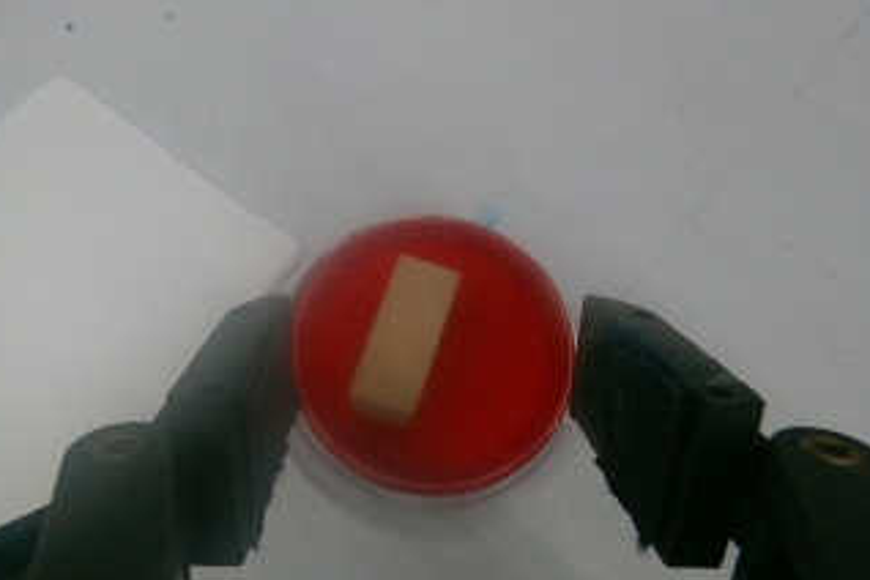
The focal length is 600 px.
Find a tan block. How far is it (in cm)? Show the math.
Pixel: (403, 337)
Edge pixels: (376, 418), (429, 263)
Span in pixels = sqrt((429 - 376)^2 + (418 - 263)^2) = 164 px
Actual span: about 3.8 cm
Distance = focal length * actual span / span in pixels = 600 * 3.8 / 164 = 13.9 cm
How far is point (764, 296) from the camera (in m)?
0.180
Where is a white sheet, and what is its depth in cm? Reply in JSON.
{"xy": [1, 294], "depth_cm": 17.2}
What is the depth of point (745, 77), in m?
0.207
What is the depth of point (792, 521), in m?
0.061
